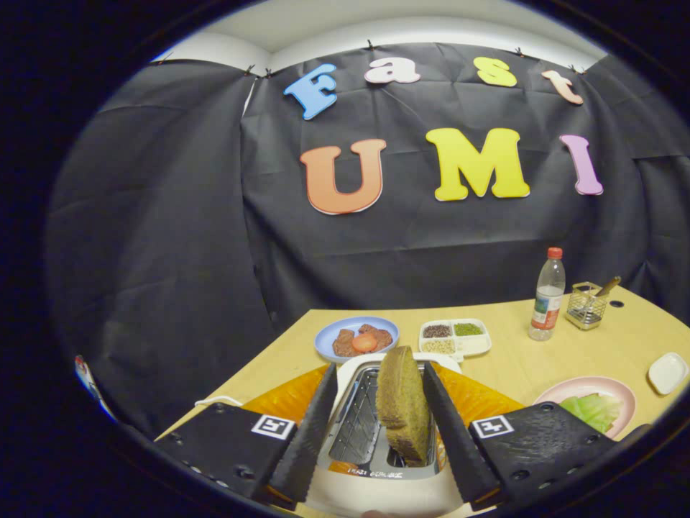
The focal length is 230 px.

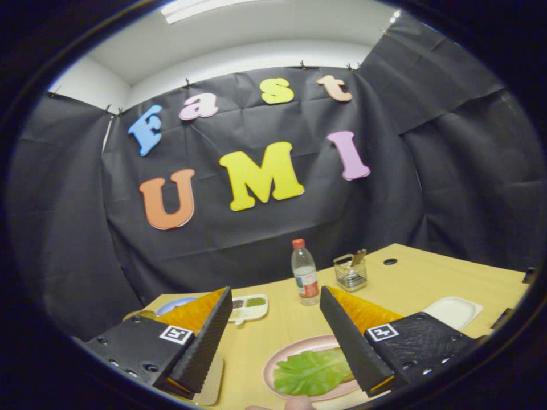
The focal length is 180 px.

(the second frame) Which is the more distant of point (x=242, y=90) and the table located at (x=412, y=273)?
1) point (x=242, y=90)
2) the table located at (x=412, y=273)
1) point (x=242, y=90)
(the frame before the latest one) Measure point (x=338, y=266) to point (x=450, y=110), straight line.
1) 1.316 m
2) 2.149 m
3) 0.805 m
3) 0.805 m
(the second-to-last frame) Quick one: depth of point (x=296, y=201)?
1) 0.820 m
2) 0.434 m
1) 0.820 m
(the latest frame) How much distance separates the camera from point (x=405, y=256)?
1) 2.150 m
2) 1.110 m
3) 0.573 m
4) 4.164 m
3) 0.573 m
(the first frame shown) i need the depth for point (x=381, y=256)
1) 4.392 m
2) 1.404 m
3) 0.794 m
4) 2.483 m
3) 0.794 m
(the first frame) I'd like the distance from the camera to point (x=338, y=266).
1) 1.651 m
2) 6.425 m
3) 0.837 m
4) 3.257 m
3) 0.837 m
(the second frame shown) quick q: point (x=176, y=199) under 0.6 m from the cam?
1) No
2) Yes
1) No
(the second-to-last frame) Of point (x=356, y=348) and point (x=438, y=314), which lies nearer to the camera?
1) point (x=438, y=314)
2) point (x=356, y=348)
2) point (x=356, y=348)
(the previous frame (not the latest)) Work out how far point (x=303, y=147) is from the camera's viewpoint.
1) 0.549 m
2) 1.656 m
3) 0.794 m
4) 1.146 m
3) 0.794 m
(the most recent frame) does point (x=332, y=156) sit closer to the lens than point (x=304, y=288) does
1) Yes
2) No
2) No
